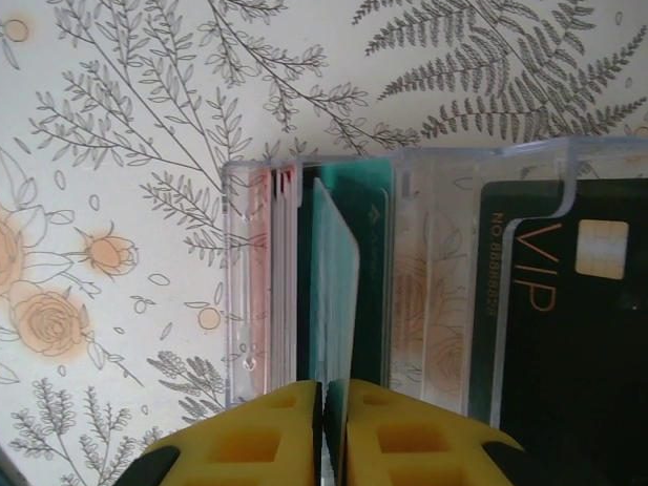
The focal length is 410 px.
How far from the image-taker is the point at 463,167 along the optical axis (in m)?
0.17

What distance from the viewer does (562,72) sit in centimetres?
16.5

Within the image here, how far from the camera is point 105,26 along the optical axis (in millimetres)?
155

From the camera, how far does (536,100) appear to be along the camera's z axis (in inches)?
6.53

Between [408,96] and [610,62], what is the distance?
3.35 inches

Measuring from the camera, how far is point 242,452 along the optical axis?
7.1cm

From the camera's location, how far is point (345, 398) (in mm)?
74

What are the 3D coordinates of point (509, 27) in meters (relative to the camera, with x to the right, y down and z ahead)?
(0.074, -0.086, 0.162)

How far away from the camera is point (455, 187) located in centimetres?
16.5

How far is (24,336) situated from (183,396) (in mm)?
69

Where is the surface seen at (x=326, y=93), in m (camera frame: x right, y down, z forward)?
(0.001, -0.059, 0.162)

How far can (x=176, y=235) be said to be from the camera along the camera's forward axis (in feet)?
0.54

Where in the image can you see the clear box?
(426, 202)

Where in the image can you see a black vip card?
[563, 308]

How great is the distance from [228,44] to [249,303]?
10.3cm

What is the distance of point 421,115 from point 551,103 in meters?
0.06
